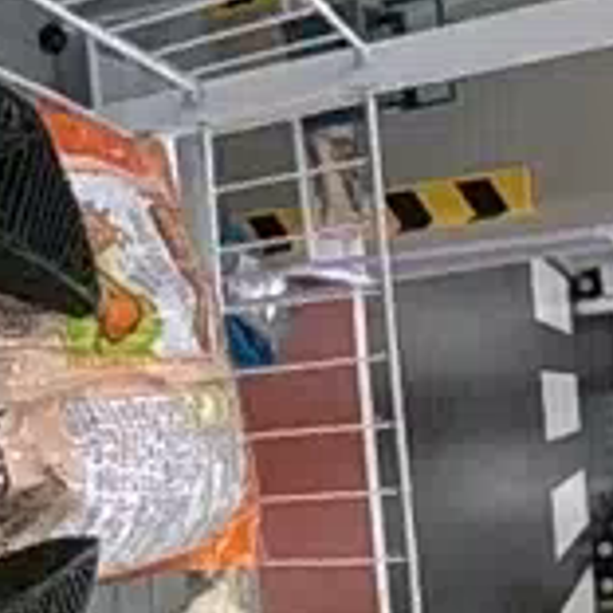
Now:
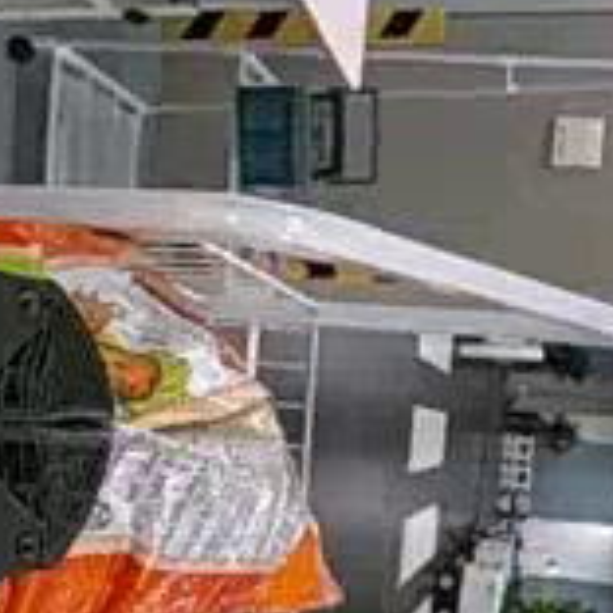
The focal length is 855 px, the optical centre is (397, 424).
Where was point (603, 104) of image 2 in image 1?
out of view
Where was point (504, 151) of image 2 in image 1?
hidden
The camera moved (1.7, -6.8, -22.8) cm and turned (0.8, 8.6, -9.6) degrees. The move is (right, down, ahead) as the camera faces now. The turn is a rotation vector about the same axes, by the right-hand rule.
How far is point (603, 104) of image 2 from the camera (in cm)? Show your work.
Same point in image 1: out of view, so can't triangulate
Depth by eye ≈ 211.2 cm
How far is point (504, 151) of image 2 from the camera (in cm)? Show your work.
Same point in image 1: hidden, so can't triangulate
Depth by eye ≈ 215.8 cm
